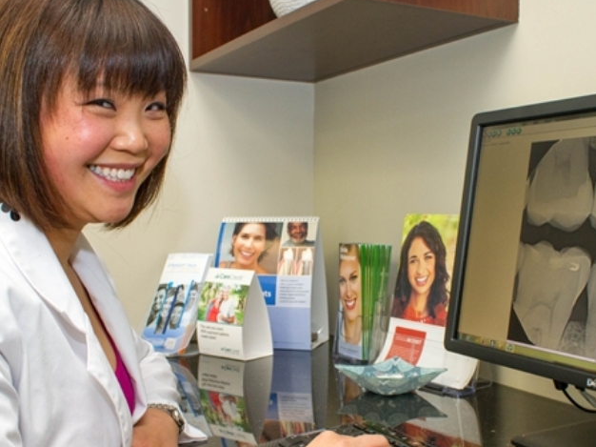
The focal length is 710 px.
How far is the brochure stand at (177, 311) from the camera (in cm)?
155.2
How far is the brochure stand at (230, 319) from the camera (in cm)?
147.1
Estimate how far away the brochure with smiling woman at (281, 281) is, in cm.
158.5
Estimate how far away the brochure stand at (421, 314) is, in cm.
128.1
